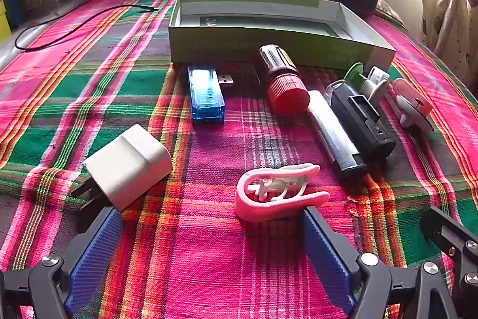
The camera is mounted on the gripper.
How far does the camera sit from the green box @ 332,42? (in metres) 0.200
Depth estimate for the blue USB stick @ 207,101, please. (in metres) 0.158
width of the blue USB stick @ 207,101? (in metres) 0.021
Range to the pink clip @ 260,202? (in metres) 0.115
